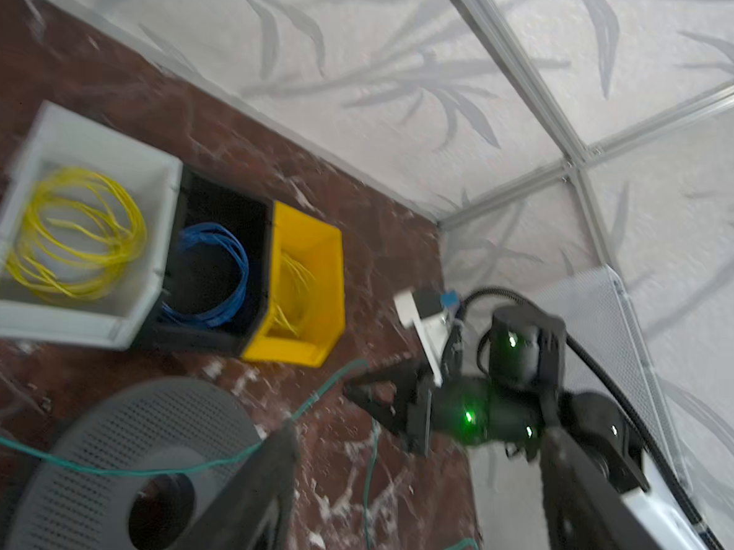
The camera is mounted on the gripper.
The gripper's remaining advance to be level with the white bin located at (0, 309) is 204 millimetres.
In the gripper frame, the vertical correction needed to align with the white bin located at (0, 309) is 122 millimetres down.
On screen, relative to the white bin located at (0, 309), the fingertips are lower.
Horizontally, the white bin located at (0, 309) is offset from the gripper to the left.
